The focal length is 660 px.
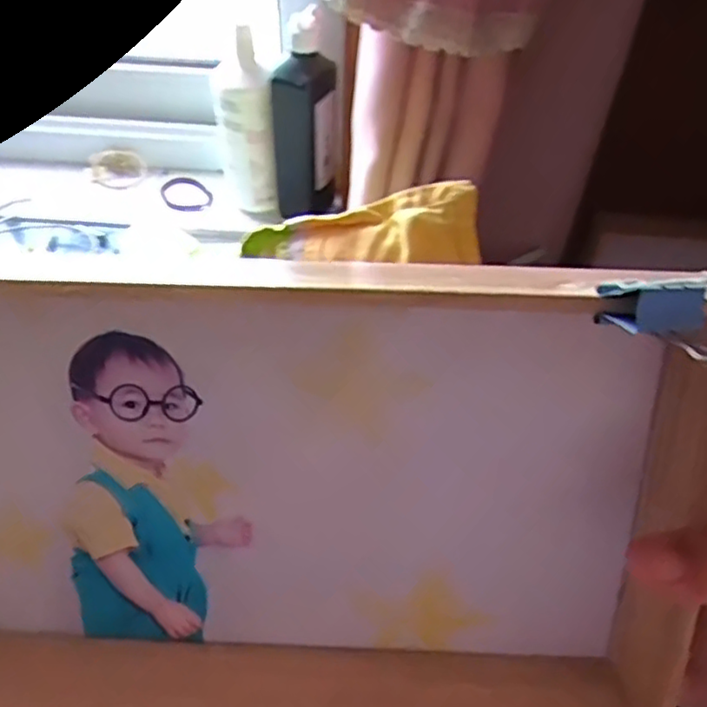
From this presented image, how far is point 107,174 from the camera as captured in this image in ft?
2.57

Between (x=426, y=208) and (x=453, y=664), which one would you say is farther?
(x=426, y=208)

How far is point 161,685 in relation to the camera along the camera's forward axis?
251mm

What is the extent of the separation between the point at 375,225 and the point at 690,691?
315 mm

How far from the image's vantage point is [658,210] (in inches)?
34.39

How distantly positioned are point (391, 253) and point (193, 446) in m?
0.23

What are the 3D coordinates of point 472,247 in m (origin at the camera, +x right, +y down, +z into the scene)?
(0.078, -0.069, 0.430)

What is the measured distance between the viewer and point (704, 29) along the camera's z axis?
54.9 cm

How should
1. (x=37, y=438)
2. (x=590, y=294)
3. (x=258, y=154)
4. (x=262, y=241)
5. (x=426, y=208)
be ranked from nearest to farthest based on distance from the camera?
1. (x=590, y=294)
2. (x=37, y=438)
3. (x=426, y=208)
4. (x=262, y=241)
5. (x=258, y=154)

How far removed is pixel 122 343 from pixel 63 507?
0.07m

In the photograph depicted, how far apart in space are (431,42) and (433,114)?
3.07 inches

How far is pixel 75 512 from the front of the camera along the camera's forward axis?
9.77 inches

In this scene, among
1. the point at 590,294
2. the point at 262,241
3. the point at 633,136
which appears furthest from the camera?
the point at 633,136

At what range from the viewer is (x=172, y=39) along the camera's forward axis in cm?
123.0

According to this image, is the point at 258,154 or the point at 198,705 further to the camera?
the point at 258,154

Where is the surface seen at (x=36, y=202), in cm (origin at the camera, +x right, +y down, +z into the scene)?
(-36.8, -17.5, 76.5)

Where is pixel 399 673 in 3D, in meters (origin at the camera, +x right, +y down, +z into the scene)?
(0.018, 0.124, 0.254)

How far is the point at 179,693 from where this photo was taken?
249 millimetres

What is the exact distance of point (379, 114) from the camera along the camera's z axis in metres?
0.49

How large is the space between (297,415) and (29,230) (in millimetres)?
606

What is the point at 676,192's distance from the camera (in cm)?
79.6

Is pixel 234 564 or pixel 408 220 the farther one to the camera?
pixel 408 220

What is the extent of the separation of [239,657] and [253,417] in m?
0.10
